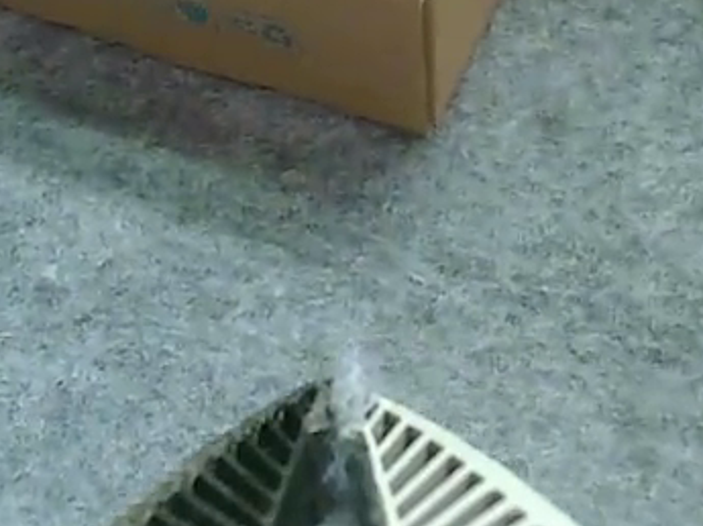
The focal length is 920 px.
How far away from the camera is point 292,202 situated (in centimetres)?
22.9

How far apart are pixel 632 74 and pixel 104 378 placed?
0.153 metres

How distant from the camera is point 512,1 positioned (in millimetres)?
255

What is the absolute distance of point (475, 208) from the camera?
0.734ft

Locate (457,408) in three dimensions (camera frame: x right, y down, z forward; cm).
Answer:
(2.3, 3.2, 20.0)

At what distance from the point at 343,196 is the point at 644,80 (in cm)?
8.5

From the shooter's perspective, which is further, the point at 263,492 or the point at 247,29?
the point at 247,29

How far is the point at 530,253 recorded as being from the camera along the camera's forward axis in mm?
217

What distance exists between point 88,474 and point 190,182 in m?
0.076

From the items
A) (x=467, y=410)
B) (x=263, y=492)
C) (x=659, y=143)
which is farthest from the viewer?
(x=659, y=143)

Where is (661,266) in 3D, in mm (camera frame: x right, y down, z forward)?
(72, 1, 213)

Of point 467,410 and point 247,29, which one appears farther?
point 247,29

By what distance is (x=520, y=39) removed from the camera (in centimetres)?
24.8

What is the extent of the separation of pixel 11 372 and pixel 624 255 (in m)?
0.145

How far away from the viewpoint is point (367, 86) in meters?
0.226

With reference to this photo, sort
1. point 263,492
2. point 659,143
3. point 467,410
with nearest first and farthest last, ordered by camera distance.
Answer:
1. point 263,492
2. point 467,410
3. point 659,143

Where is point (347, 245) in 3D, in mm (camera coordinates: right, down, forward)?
(-1, -4, 222)

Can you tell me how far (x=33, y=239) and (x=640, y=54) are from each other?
0.163 m

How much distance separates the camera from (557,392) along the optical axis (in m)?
0.200

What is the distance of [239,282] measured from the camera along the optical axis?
0.719 ft

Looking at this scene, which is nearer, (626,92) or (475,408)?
(475,408)

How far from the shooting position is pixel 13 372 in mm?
214
